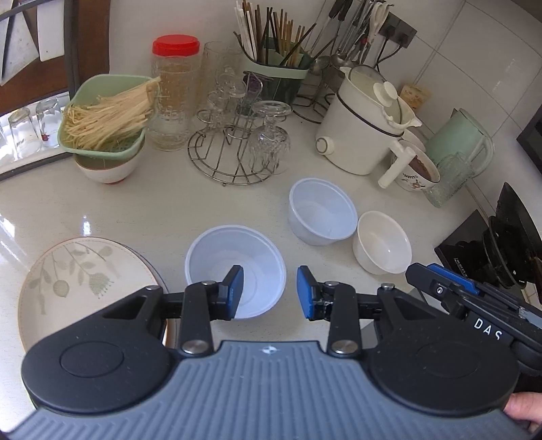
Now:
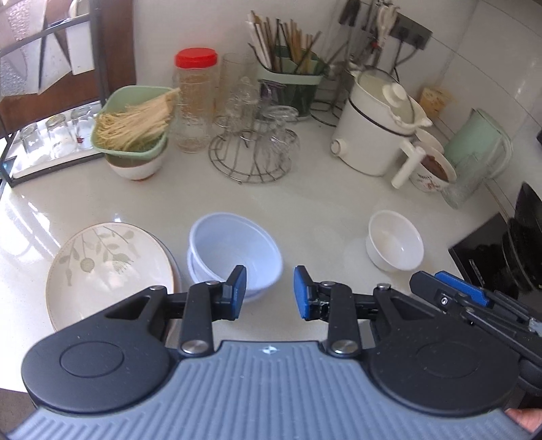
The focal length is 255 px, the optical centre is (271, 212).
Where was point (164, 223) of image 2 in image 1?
[143, 233]
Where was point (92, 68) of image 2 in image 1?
[62, 53]
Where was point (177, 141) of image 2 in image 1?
[153, 137]
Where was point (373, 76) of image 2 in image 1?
[363, 73]
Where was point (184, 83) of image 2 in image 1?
[165, 72]
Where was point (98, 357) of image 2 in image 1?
on the gripper
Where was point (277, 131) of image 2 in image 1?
[267, 129]
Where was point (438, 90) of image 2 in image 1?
[418, 88]
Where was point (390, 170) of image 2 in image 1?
[376, 169]
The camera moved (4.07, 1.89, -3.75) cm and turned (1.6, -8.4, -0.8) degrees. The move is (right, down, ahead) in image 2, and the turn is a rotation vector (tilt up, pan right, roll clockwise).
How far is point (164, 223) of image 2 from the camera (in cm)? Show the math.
In image 1: (143, 233)
Lens distortion: too large to triangulate
Depth by eye ≈ 37.7 cm
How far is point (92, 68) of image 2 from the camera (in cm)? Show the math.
In image 1: (62, 53)
Lens distortion: too large to triangulate
Depth by eye ≈ 28.9 cm
